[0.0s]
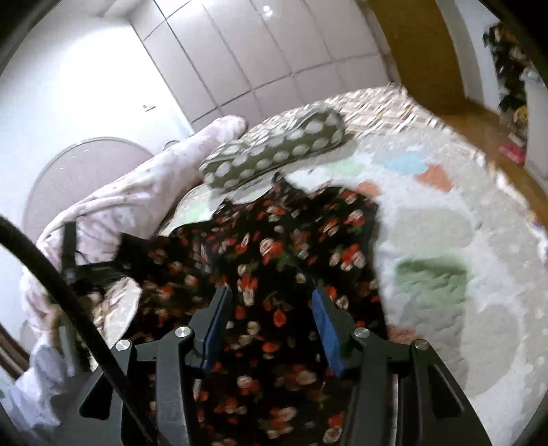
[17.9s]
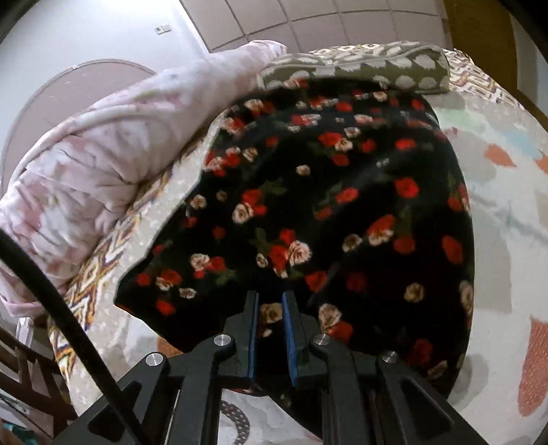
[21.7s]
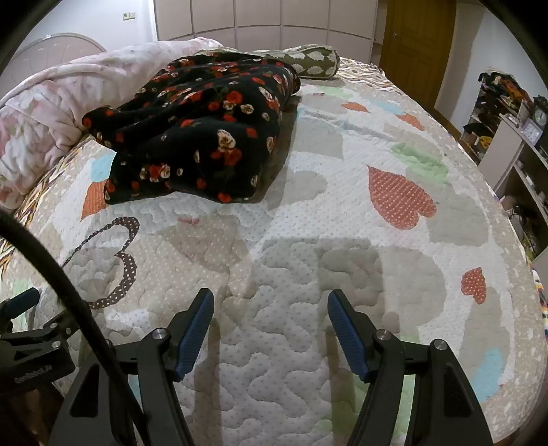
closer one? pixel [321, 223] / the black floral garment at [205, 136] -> The black floral garment at [205, 136].
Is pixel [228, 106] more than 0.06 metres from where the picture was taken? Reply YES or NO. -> YES.
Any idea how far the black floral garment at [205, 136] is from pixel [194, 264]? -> Roughly 0.095 metres.
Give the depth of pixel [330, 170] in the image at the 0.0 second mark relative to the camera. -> Roughly 0.430 metres.
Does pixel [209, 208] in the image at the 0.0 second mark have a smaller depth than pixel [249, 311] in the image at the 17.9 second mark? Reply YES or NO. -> NO.
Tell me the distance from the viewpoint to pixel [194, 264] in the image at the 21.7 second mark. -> Roughly 0.153 metres.
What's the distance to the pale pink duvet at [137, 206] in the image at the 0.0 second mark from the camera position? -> Roughly 0.571 metres.
